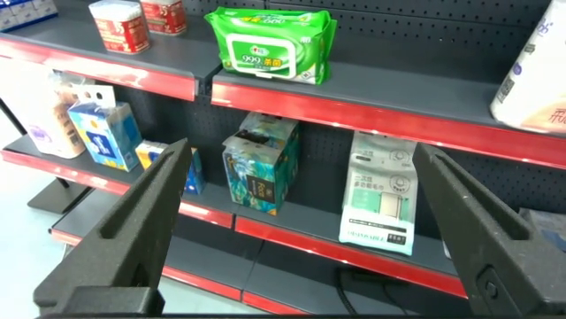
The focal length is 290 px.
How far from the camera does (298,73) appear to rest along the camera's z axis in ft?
1.571

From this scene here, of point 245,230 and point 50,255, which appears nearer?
point 245,230

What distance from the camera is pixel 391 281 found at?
100.8 cm

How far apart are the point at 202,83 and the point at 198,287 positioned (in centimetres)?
82.8

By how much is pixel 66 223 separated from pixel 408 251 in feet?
4.086

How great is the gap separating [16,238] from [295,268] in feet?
3.973

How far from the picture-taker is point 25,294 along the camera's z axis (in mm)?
1062

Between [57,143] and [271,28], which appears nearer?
[271,28]

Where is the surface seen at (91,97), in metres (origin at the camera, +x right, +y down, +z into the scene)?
(-0.531, -0.186, 0.783)

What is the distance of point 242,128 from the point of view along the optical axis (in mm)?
716

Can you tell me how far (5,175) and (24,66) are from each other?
1126mm

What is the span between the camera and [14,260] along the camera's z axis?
3.780 ft

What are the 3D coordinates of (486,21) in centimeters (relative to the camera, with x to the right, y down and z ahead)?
(40.2, -28.6, 57.6)

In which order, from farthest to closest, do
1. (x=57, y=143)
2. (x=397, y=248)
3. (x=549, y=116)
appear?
(x=57, y=143), (x=397, y=248), (x=549, y=116)

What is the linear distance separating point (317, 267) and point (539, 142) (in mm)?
780

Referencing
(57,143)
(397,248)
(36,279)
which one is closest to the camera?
(397,248)

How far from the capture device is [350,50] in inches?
23.64

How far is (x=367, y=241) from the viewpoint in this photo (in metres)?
0.689

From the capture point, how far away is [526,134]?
40.1 cm

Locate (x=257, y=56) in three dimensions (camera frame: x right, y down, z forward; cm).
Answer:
(-4.4, -17.5, 46.5)

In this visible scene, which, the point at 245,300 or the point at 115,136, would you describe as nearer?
the point at 115,136

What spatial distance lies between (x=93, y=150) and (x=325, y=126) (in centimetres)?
68.3

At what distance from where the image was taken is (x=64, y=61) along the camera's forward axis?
57.2cm
